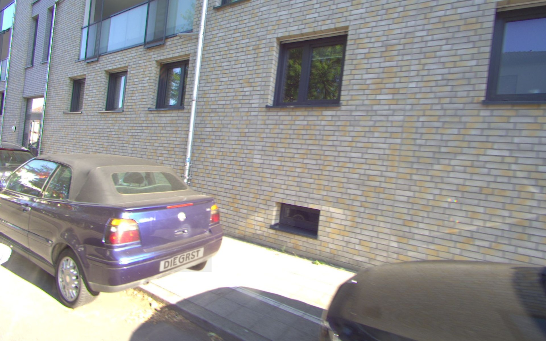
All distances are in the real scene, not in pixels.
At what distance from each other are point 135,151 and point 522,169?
7.95 meters

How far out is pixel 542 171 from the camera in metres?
3.30

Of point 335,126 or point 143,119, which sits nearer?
point 335,126

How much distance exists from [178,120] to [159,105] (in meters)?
1.24

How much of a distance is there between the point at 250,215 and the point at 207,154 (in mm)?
1713

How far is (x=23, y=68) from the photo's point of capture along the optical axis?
13.1 metres

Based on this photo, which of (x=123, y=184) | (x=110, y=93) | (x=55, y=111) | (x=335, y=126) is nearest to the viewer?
(x=123, y=184)

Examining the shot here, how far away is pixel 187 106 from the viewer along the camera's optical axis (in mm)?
6517

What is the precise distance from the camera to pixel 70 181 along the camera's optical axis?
10.1ft

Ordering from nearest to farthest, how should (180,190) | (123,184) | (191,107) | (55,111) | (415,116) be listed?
(123,184) → (180,190) → (415,116) → (191,107) → (55,111)

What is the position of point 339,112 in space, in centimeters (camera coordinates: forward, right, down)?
(459, 107, -104)

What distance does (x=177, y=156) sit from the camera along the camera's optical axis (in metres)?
6.60

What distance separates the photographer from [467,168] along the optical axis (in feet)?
12.0

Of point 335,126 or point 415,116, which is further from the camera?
point 335,126

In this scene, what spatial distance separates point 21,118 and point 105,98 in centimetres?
777

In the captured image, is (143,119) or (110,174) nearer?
(110,174)

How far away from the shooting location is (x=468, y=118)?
3705mm

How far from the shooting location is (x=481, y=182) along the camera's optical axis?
11.8 feet

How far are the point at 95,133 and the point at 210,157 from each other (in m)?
5.17

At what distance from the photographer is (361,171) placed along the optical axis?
435 centimetres

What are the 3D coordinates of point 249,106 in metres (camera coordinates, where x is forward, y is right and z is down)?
(5.53, -0.49, -1.36)

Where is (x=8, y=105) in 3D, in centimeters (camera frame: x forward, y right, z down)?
(1390, -1317, -346)

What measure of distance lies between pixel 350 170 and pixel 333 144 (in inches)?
19.8
